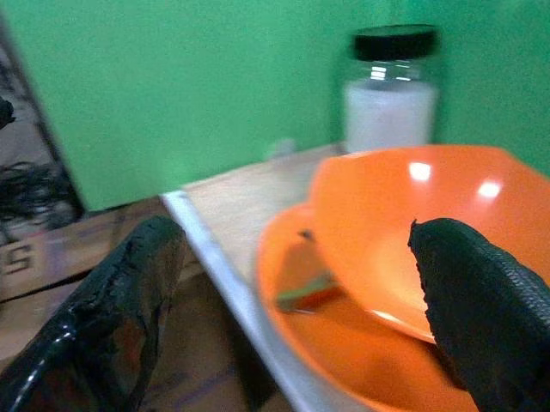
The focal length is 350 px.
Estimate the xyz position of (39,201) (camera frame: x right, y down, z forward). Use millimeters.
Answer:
(-608, -6, 888)

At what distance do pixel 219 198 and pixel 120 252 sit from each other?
33.8cm

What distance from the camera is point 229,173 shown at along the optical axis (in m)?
0.458

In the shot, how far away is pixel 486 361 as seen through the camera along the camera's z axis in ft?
0.228

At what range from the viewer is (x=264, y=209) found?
0.383m

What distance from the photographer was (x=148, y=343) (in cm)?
7.2

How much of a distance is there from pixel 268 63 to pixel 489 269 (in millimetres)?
400

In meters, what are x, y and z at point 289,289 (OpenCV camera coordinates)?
(0.010, 0.067, 0.269)

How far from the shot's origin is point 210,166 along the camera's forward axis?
1.483 feet

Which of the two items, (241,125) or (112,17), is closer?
(112,17)

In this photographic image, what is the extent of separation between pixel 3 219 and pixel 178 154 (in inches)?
27.65

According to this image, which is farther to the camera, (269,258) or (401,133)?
(401,133)

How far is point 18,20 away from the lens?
0.323m

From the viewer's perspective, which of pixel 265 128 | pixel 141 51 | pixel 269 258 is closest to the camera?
pixel 269 258

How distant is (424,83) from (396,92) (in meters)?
0.031

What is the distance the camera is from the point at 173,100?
0.401 metres

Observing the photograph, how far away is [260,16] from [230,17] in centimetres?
3.5

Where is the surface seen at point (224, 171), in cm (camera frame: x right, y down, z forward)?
(-6.7, -4.3, 46.2)

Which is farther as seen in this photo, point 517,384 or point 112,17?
point 112,17

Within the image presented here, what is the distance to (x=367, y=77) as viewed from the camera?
0.400 metres

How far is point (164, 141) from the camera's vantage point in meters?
0.417

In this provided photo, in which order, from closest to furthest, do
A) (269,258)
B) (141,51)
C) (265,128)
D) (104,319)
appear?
(104,319), (269,258), (141,51), (265,128)

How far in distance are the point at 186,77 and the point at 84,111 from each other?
0.116 meters
